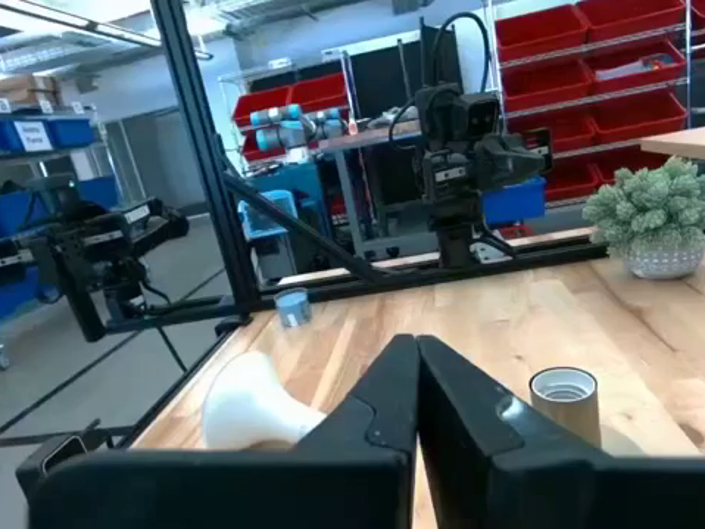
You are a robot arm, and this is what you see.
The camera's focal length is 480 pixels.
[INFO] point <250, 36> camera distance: 464.2 cm
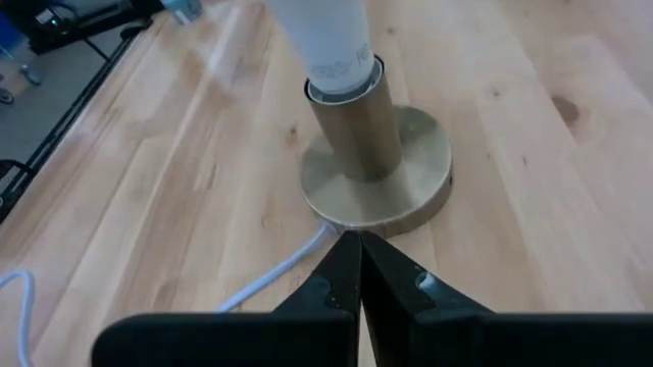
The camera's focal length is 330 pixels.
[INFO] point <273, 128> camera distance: 27.6 cm
